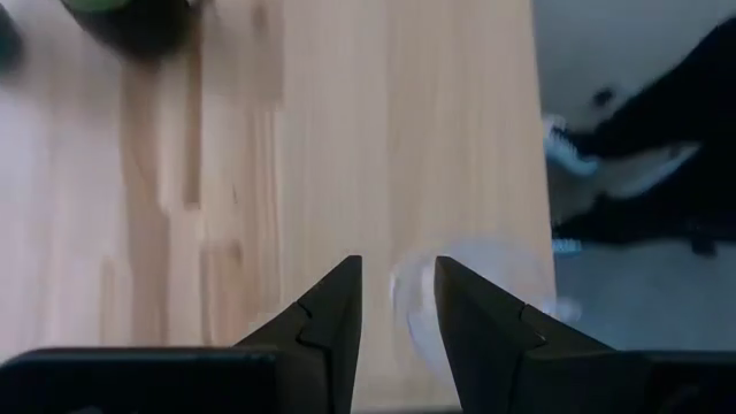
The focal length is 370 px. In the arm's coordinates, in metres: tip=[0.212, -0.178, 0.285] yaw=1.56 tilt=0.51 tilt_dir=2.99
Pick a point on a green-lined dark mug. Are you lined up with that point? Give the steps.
Green-lined dark mug: at (142, 27)
Going straight down, the gripper lands at: (358, 271)
Offset right in the image ~ -0.233 m
Offset up in the image ~ 0.254 m
Image right, in the arm's axes = (cos(yaw), sin(yaw)) = (cos(1.56), sin(1.56)) = (0.011, 1.000)
Image up, in the arm's axes = (-sin(yaw), cos(yaw)) = (-1.000, 0.011)
Move = offset right * image right + offset up * image up = -0.233 * (0.011, 1.000) + 0.254 * (-1.000, 0.011) = (-0.257, -0.230) m
Goal = tip + move = (0.212, -0.178) + (-0.257, -0.230) = (-0.045, -0.408) m
Distance to move = sqrt((-0.257)**2 + (-0.230)**2) = 0.345 m
Lined up (within 0.02 m)? 0.345 >= 0.02, so no
